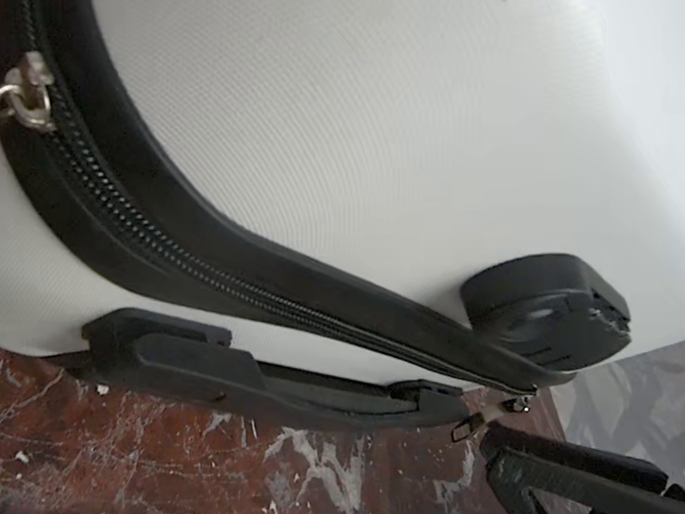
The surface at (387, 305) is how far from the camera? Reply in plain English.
Roughly 179 mm from the viewpoint.
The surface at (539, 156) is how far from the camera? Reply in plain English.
Roughly 146 mm from the viewpoint.
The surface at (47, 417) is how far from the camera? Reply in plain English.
Roughly 213 mm from the viewpoint.
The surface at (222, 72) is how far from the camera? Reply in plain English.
Roughly 121 mm from the viewpoint.
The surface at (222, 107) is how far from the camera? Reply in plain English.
Roughly 124 mm from the viewpoint.
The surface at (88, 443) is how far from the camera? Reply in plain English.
Roughly 226 mm from the viewpoint.
